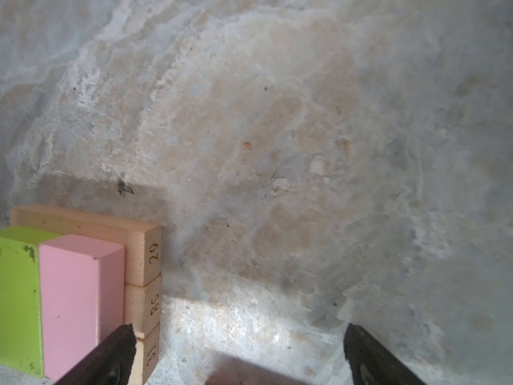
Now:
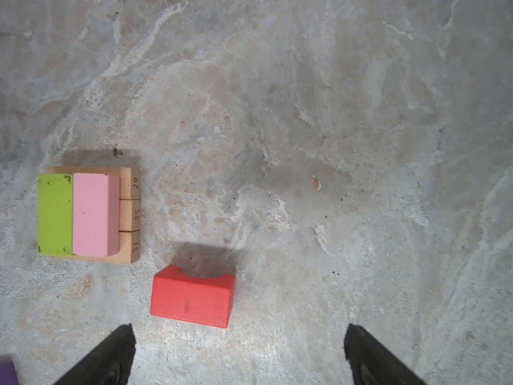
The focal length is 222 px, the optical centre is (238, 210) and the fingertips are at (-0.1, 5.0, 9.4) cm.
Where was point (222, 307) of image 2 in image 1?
out of view
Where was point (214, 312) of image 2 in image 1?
out of view
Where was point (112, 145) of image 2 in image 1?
[116, 175]
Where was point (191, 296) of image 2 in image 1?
out of view
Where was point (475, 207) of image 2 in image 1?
out of view
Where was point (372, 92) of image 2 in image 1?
out of view
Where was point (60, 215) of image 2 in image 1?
[21, 311]
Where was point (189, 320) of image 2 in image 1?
out of view
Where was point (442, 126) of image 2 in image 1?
out of view
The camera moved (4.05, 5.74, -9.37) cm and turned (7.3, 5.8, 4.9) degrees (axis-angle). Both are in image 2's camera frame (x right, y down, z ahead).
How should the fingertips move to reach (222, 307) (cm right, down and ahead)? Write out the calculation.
Match in image 1: out of view, so can't triangulate
Depth ~ 16.6 cm
Right of the camera ~ -1.2 cm
Down from the camera ~ 6.7 cm
From the fingertips = (right, down, depth) - fingertips = (-1.2, 6.7, 16.6) - (-0.1, 5.0, 9.4) = (-1.1, 1.7, 7.2) cm
Between the fingers? no
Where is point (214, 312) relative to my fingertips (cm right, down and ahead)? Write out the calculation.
Match in image 1: out of view, so can't triangulate
Depth ~ 16.7 cm
Right of the camera ~ -1.8 cm
Down from the camera ~ 7.1 cm
From the fingertips = (right, down, depth) - fingertips = (-1.8, 7.1, 16.7) - (-0.1, 5.0, 9.4) = (-1.7, 2.1, 7.3) cm
Between the fingers? no
